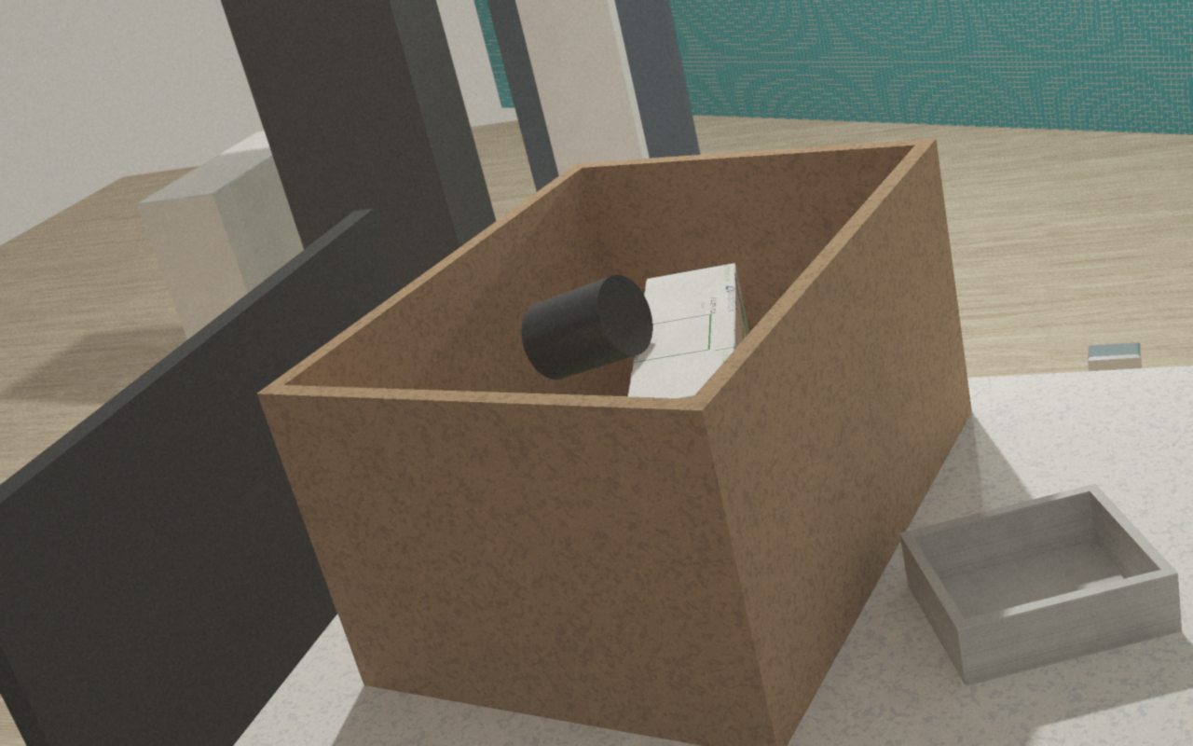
- From this vantage point, how far off is the cylinder located at 587,327, in cm? Roughly is fine. Reply in plain English.
- About 87 centimetres from the camera.
- From this vantage point, how far off is the spot at pixel 407,678, in cm? Roughly is fine. Reply in plain English.
- About 90 centimetres from the camera.
- From this vantage point, how far off is the tray located at 1035,570, in cm? Roughly is fine. Reply in plain English.
- About 86 centimetres from the camera.
- From this vantage point, how far off is the spot at pixel 186,187, in cm? Roughly is fine. Reply in plain English.
- About 351 centimetres from the camera.
- From this vantage point, how far off is the spot at pixel 458,661, in cm? Roughly is fine. Reply in plain English.
- About 86 centimetres from the camera.
- From this vantage point, how far off is the spot at pixel 1158,638, in cm? Roughly is fine. Reply in plain English.
- About 79 centimetres from the camera.
- is the spot at pixel 492,274 behind the spot at pixel 980,120 depth-wise
- No
